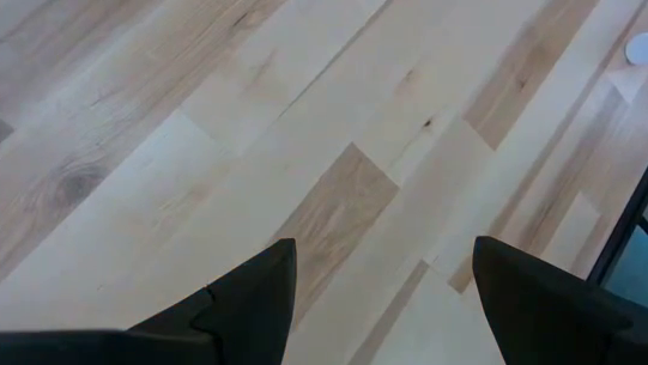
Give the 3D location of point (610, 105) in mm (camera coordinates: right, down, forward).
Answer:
(254, -68, 326)

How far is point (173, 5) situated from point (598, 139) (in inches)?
13.47

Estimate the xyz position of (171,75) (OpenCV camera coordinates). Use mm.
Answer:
(-83, -59, 220)

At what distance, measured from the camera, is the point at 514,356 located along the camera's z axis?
3.24 inches

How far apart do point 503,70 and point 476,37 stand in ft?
0.11

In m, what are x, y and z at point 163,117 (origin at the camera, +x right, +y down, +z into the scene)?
(-0.087, -0.035, 0.218)

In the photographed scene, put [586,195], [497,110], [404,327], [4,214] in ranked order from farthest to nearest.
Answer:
[586,195]
[497,110]
[404,327]
[4,214]

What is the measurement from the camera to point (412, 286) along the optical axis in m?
0.26

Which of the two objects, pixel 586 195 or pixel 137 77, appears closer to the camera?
pixel 137 77

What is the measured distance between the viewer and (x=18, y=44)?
199 mm

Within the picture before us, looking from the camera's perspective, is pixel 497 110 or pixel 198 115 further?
pixel 497 110

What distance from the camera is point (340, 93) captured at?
0.819ft

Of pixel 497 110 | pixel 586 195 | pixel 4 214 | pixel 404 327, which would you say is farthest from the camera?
pixel 586 195

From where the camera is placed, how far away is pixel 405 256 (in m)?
0.26

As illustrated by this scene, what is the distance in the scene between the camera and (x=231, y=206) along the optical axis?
22.7 centimetres

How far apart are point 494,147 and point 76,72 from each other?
269 millimetres

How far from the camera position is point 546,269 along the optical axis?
79mm

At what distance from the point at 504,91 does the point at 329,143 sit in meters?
0.15

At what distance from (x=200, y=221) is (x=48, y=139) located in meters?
0.08

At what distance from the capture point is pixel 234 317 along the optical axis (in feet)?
0.21

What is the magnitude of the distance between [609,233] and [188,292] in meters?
0.34

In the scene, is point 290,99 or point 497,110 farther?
point 497,110

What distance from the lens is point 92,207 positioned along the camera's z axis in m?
0.21
